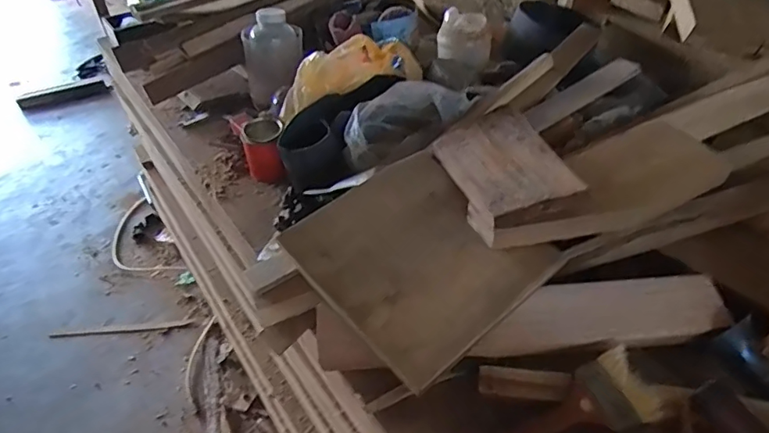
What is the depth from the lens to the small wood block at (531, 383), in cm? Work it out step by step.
Edge pixels: (478, 379), (569, 388)
True span across the view ≈ 9.9 cm
Span in the image = sqrt((569 - 478)^2 + (388 - 379)^2) = 91 px
Focal length ≈ 510 px
Distance = focal length * true span / span in the image = 510 * 9.9 / 91 = 55.5 cm
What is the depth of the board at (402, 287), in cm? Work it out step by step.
Edge pixels: (315, 211), (456, 363)
True span across the view ≈ 25.0 cm
Span in the image = sqrt((456 - 315)^2 + (363 - 211)^2) = 207 px
Distance = focal length * true span / span in the image = 510 * 25.0 / 207 = 61.6 cm
